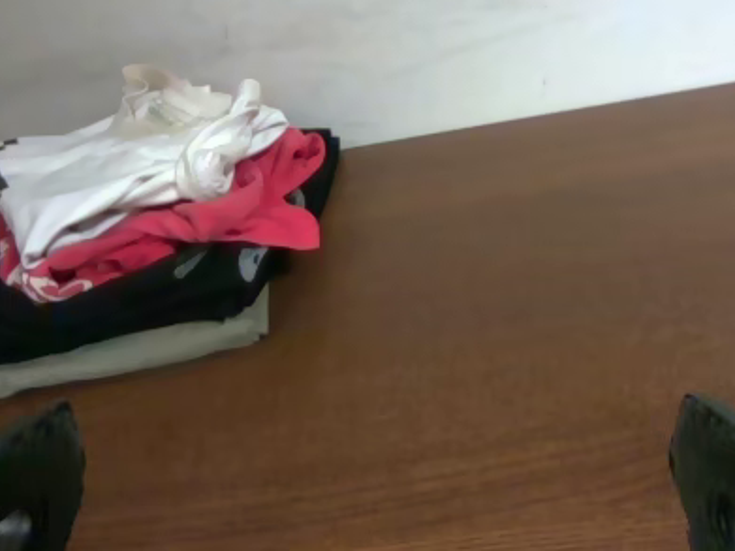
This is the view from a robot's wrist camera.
Q1. The white cloth at (156, 157) sits on which side of the fingers, left or right?
A1. Left

Q2. Along the gripper's pointing direction, how far is the fingertip plane from the white cloth at (156, 157)?
A2. About 11.6 inches

